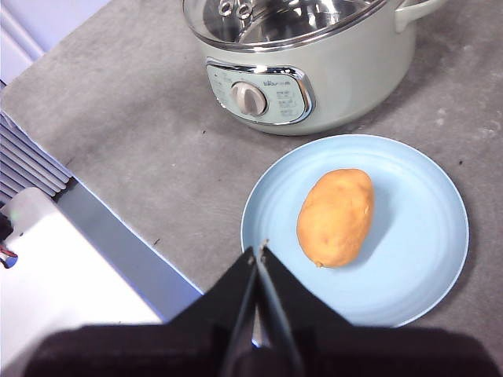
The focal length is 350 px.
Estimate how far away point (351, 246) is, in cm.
29.8
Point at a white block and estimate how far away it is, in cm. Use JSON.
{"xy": [47, 267], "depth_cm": 43.2}
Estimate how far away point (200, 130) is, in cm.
48.1
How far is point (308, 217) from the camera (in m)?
0.30
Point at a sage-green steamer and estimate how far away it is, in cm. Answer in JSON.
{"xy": [346, 87], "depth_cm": 34.8}
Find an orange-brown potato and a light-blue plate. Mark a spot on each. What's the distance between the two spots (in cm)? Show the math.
Orange-brown potato: pixel (336, 217), depth ≈ 29.3 cm
Light-blue plate: pixel (425, 259), depth ≈ 30.9 cm
Gap across the image ≈ 8.8 cm
Depth gap = 30.9 - 29.3 = 1.6 cm
Straight-line distance = sqrt(gap across the image^2 + depth gap^2) = sqrt(8.8^2 + 1.6^2) = 8.9 cm
